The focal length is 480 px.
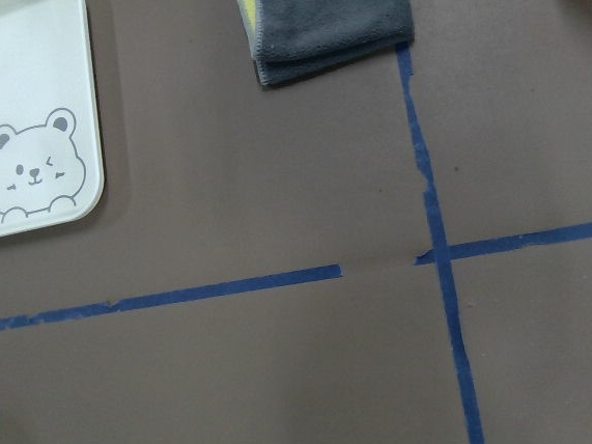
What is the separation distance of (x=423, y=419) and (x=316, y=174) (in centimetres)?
18.8

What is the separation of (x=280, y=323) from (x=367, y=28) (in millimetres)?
227

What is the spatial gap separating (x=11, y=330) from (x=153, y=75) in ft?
0.830

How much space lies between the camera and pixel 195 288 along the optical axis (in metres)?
0.380

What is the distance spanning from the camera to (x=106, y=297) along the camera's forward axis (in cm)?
40.1

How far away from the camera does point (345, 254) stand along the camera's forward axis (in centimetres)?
35.1

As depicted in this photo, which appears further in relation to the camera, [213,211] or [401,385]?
[213,211]

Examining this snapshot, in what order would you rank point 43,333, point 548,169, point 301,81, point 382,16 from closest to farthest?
1. point 548,169
2. point 382,16
3. point 301,81
4. point 43,333

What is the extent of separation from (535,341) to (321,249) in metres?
0.156

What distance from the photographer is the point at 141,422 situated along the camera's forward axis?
0.382 m

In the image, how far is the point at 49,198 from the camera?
16.61 inches

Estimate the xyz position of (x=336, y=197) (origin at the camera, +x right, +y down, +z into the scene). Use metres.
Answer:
(0.030, -0.018, 0.357)

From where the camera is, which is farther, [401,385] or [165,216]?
[165,216]

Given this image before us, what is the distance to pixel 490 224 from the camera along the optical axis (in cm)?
32.7

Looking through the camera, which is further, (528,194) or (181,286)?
(181,286)

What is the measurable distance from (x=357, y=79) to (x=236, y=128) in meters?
0.102

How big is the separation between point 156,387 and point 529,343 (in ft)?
0.909

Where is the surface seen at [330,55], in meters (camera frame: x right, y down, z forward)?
(0.026, -0.126, 0.361)

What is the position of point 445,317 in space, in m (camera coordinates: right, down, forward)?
(0.103, 0.066, 0.329)

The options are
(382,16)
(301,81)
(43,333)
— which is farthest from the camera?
(43,333)

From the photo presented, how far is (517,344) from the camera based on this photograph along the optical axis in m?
0.316

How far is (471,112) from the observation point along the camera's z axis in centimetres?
33.7

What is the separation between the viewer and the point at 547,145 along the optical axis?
1.054ft
